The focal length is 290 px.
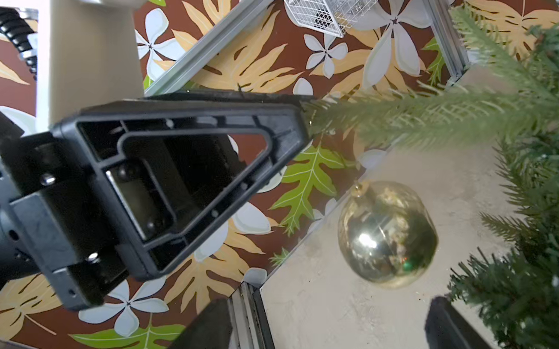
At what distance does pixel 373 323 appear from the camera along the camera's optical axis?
0.449 m

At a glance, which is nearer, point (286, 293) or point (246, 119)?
point (246, 119)

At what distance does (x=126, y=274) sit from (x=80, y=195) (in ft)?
0.118

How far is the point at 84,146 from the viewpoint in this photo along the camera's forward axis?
11.6cm

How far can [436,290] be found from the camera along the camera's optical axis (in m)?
0.405

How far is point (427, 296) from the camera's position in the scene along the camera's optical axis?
0.410 metres

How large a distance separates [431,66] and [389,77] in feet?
0.410

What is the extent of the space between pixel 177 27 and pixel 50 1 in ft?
1.302

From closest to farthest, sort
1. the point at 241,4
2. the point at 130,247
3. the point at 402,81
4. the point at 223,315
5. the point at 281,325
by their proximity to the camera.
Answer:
the point at 223,315 < the point at 130,247 < the point at 241,4 < the point at 281,325 < the point at 402,81

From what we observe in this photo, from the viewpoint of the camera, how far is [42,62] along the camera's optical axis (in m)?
0.129

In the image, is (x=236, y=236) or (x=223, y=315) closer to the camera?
(x=223, y=315)

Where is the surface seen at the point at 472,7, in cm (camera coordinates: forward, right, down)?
(51.7, 40.0, -32.3)

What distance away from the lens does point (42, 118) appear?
0.132 metres

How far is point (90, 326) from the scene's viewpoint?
64.9 cm

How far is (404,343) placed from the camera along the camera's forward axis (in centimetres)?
40.1

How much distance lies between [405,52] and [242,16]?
14.85 inches

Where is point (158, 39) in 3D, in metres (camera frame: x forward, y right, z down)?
(0.482, -0.187, -0.204)

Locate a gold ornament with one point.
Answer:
[388,235]
